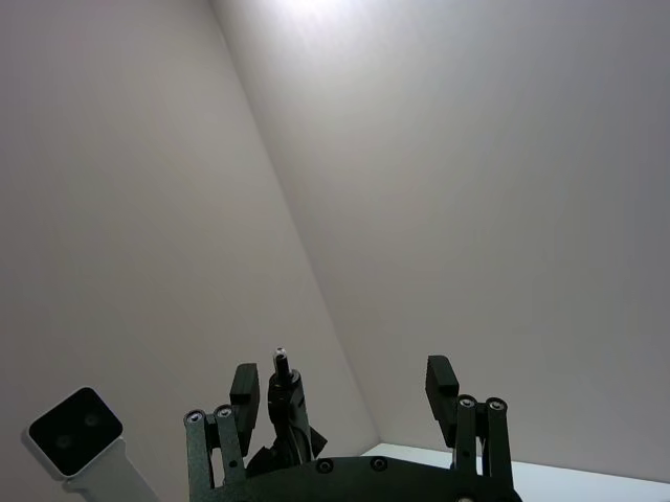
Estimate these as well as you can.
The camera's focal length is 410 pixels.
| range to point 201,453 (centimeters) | 13.6 |
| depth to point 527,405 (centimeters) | 58.5 |
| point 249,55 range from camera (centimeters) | 92.3 |
